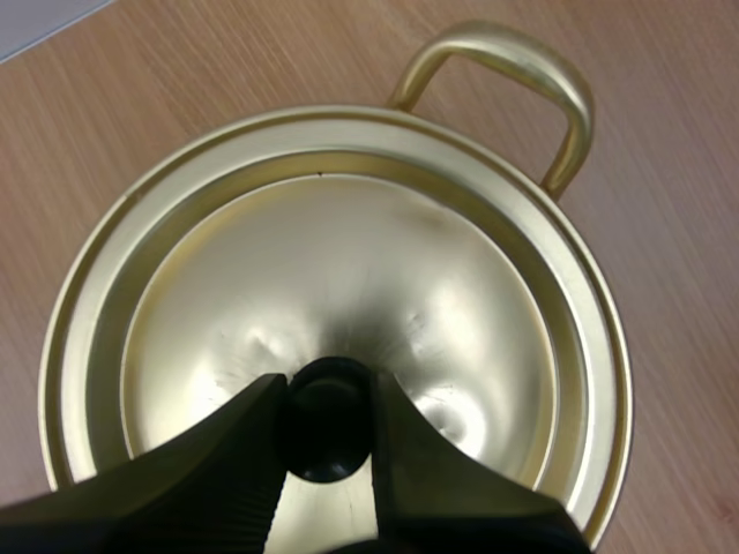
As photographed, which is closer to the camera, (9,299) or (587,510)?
(587,510)

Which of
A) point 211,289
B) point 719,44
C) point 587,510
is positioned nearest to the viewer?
point 587,510

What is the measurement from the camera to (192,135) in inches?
7.82

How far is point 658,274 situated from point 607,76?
0.089 meters

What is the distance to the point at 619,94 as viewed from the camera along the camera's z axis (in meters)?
0.193

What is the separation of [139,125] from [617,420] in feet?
0.711

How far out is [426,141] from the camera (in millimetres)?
126

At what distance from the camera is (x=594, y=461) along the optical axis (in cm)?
12.1

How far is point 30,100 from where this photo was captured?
200 millimetres

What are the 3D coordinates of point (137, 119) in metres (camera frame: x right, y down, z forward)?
(-0.107, -0.070, 0.199)

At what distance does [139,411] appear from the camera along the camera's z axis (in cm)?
14.0

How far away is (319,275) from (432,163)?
4.8cm

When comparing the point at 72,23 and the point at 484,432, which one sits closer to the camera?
the point at 484,432

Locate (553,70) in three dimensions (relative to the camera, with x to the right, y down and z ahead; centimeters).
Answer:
(4.0, -4.7, 10.2)

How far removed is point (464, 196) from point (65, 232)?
0.595 ft

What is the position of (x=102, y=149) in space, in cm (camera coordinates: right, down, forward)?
(-12.4, -5.7, 20.0)

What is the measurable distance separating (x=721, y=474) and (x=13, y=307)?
32.5 cm

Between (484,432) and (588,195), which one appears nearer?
(484,432)

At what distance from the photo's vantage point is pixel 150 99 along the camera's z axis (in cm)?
19.9

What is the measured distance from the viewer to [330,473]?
0.111 metres

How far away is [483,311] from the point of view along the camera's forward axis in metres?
0.133

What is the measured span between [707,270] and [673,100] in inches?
2.96

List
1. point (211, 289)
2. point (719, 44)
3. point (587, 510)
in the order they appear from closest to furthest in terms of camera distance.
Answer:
point (587, 510)
point (211, 289)
point (719, 44)
